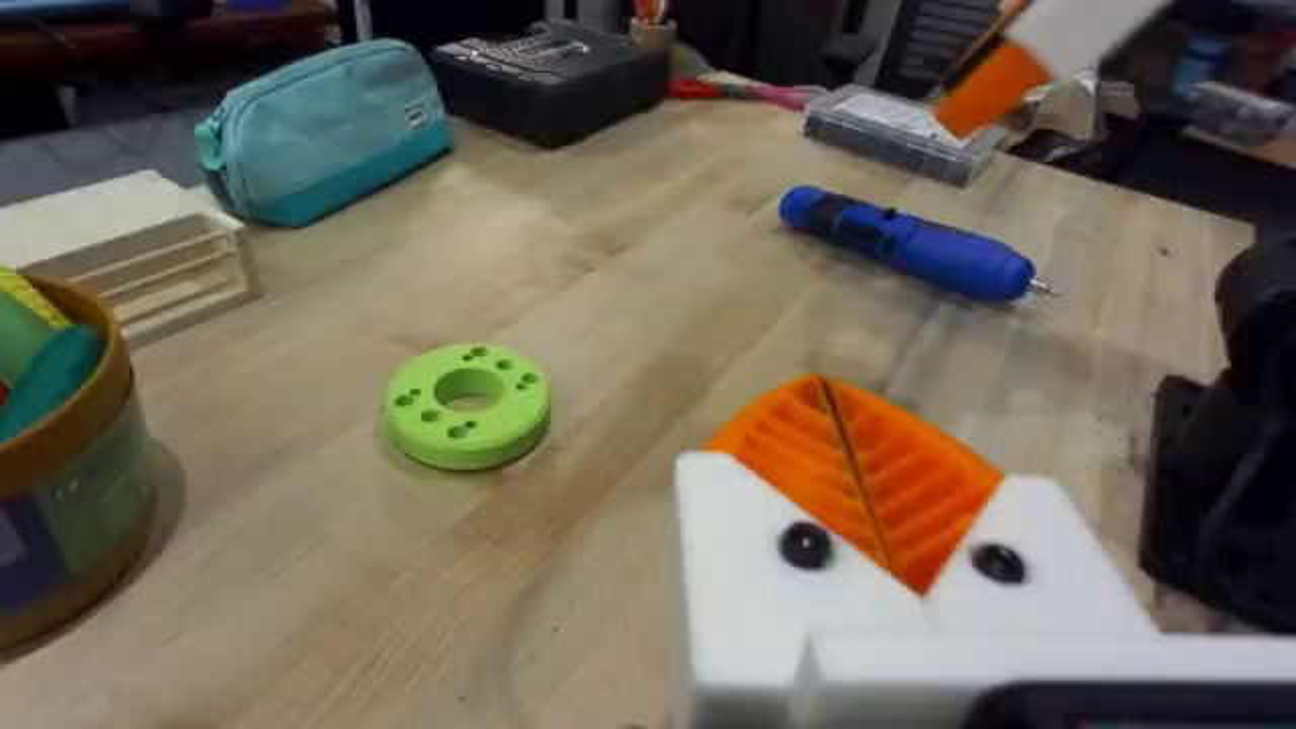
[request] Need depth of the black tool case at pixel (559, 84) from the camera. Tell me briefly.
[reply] Around 705 mm.
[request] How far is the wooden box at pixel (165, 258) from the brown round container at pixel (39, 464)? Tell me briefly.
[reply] About 238 mm apart.
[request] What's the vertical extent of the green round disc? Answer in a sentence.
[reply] It stands 21 mm high.
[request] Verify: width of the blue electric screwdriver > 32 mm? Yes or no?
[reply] yes
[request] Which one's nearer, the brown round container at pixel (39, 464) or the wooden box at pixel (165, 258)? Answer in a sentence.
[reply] It looks like the brown round container is nearer.
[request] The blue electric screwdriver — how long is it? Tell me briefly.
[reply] About 227 mm.
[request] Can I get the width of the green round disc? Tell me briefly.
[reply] Something like 87 mm.
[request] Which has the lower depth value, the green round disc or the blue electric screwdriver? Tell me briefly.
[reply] The green round disc, it seems.
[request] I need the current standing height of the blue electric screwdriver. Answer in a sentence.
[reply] I'd say 41 mm.
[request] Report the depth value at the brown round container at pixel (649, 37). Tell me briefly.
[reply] 918 mm or so.
